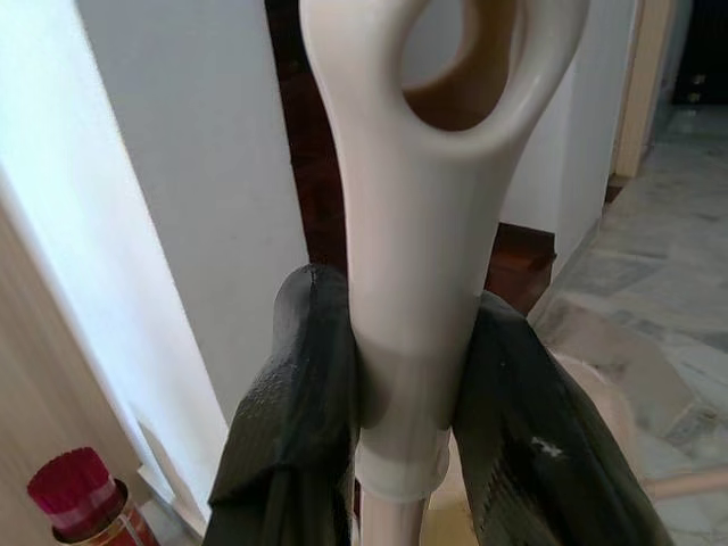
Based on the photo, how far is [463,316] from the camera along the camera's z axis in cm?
7.0

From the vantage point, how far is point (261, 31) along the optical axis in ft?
1.298

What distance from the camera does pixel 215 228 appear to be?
1.361 feet

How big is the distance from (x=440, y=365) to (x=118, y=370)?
2.480ft

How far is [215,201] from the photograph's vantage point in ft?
1.338

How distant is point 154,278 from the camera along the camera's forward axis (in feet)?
1.434

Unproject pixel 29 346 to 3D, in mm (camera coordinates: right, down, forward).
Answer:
(-550, 124, 746)

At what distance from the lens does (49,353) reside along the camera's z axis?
30.35 inches

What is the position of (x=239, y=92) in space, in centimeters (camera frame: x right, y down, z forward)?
(-11.0, -15.3, 39.7)

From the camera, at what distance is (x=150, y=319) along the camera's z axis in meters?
0.501

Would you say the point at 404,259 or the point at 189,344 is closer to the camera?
the point at 404,259

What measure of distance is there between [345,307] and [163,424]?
0.714 metres

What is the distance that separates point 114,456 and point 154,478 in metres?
0.094

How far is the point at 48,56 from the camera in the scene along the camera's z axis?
37.2 cm

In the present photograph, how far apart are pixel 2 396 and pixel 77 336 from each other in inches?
5.37

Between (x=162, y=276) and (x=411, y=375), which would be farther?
(x=162, y=276)

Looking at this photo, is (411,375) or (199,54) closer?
(411,375)

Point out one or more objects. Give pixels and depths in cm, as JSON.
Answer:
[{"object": "cream broom handle", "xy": [421, 205], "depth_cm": 5.8}]
